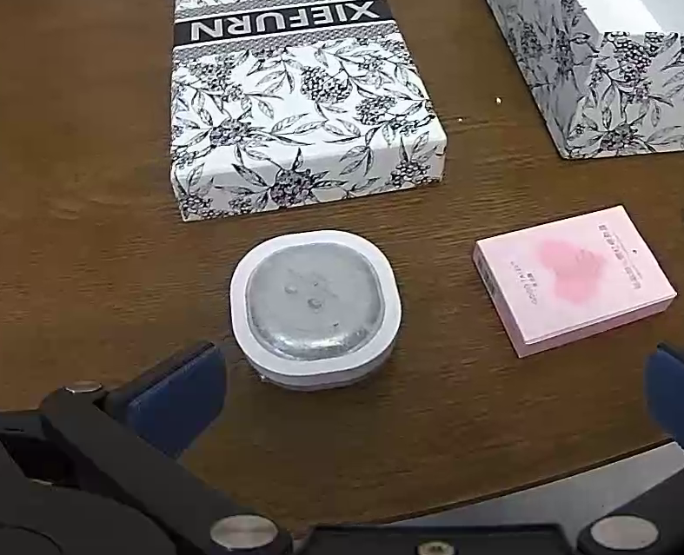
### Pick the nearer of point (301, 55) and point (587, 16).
point (587, 16)

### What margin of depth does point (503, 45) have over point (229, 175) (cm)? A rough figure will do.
approximately 12 cm

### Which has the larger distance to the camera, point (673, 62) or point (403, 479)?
point (673, 62)

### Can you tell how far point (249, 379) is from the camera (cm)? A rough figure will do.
approximately 32 cm

